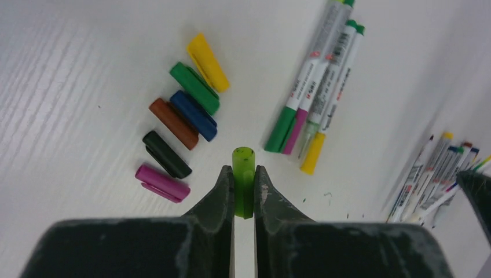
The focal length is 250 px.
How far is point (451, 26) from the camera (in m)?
0.274
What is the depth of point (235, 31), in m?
0.181
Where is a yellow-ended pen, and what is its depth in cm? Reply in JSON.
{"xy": [307, 167], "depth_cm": 23.0}
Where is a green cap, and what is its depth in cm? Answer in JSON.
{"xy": [193, 83], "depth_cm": 16.9}
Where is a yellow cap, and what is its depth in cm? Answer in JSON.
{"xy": [200, 52], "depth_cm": 16.6}
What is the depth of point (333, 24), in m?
0.201
